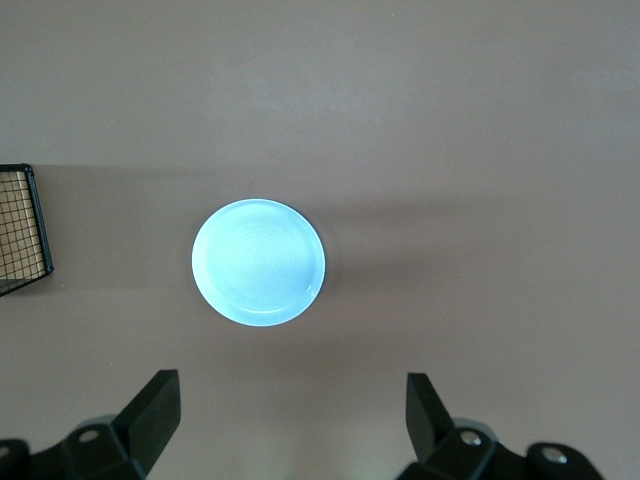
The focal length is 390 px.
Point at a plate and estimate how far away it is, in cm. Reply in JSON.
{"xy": [258, 254], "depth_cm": 55.1}
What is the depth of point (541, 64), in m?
0.489
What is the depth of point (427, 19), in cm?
47.9
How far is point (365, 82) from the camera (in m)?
0.497
